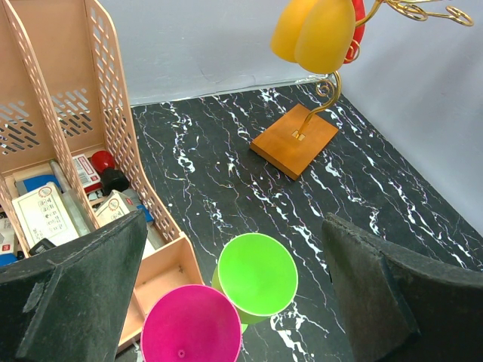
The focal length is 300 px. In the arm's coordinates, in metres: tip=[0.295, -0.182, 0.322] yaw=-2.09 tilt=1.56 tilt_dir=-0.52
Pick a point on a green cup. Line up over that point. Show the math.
Green cup: at (255, 274)
Going straight down, the gripper lands at: (183, 324)
Error right in the image ≈ 0.075 m
Error up in the image ≈ 0.054 m
Image right, in the arm's axes = (cos(yaw), sin(yaw)) = (cos(-2.09), sin(-2.09)) = (-0.496, -0.868)
Image up, in the arm's axes = (-sin(yaw), cos(yaw)) = (0.868, -0.496)
Move = error right × image right + error up × image up = 0.075 × (-0.496, -0.868) + 0.054 × (0.868, -0.496) = (0.010, -0.092) m
Target = tip + move = (0.295, -0.182) + (0.010, -0.092) = (0.305, -0.274) m
Length of the move = √(0.010² + (-0.092)²) = 0.093 m
Lined up to begin with (within 0.02 m)? 0.093 ≥ 0.02, so no
